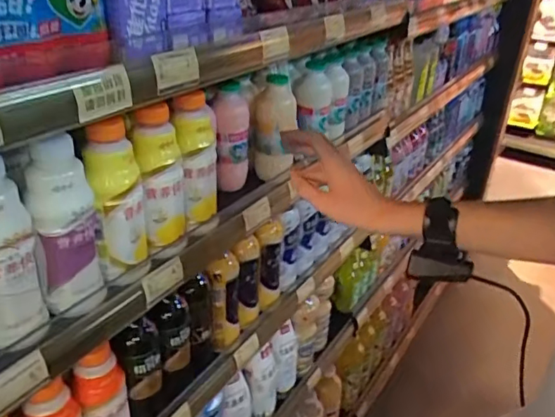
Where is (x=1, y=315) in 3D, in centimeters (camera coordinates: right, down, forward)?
(-26.1, 10.1, 49.6)

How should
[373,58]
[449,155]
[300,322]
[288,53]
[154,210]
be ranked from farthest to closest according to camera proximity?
1. [449,155]
2. [300,322]
3. [373,58]
4. [288,53]
5. [154,210]

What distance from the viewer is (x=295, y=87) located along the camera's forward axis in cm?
91.1

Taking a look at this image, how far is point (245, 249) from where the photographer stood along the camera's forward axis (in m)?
0.866

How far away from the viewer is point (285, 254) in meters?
0.992

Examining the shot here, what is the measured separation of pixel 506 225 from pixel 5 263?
0.506 m

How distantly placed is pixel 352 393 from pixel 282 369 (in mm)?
519

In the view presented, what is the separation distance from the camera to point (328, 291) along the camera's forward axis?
1.286 m

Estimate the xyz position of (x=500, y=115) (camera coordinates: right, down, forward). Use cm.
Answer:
(93.5, -38.8, 219.4)

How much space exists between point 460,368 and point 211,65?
5.217 ft

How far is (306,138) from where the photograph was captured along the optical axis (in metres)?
0.701

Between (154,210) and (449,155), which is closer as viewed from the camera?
(154,210)

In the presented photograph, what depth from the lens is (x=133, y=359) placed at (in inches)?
27.30

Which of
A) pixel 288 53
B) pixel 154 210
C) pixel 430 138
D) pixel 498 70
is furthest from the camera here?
pixel 498 70

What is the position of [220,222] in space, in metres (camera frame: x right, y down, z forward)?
(-0.079, 0.020, 0.725)

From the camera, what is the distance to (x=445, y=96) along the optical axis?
63.06 inches

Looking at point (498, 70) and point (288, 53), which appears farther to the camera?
point (498, 70)

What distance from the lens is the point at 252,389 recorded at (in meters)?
1.075

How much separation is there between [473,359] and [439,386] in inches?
6.77

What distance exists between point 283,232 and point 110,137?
0.463 metres

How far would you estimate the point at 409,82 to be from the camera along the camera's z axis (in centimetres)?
128.3

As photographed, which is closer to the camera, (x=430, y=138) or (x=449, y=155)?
(x=430, y=138)

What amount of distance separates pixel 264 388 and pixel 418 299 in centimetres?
99.8
